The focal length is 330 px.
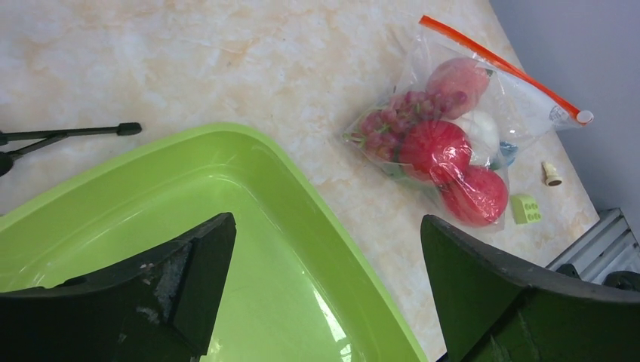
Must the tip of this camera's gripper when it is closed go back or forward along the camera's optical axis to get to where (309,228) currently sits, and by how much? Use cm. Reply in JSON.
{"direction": "forward", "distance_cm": 19.0}

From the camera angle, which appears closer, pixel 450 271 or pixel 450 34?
pixel 450 271

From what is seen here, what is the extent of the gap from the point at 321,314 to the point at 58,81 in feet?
1.182

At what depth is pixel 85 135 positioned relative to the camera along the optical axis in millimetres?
303

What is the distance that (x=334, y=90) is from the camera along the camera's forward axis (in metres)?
0.445

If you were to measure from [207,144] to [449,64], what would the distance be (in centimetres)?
31.6

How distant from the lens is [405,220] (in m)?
0.438

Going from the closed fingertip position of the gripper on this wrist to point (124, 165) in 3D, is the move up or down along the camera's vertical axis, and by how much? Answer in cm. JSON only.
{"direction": "up", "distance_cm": 3.1}

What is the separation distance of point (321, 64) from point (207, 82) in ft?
0.511

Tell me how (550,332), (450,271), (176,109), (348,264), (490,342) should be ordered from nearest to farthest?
(550,332), (490,342), (450,271), (348,264), (176,109)

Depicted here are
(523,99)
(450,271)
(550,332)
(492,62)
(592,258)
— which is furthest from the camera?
(592,258)

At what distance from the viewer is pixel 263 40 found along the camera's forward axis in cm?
42.2

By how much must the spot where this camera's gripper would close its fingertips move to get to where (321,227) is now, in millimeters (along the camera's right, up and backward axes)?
(-3, -26, -171)

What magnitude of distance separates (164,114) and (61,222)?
148 mm

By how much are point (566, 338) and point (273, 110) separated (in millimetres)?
378

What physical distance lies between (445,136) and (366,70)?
0.559 feet

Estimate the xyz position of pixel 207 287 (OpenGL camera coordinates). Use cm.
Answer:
(-4.2, -3.9, -11.7)

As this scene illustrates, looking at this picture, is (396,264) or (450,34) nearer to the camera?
(396,264)

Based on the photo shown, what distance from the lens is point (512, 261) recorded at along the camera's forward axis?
0.296 feet

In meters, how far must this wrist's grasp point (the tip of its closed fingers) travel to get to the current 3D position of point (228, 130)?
0.179

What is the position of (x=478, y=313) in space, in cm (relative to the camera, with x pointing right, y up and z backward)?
(4.3, -3.7, -9.2)

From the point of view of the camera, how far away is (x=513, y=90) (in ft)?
1.294

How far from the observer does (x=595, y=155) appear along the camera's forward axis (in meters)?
0.634

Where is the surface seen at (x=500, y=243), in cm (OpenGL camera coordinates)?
(26.6, -9.6, -49.4)

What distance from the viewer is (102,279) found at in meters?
0.076

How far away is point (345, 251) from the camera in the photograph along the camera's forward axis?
31.6cm
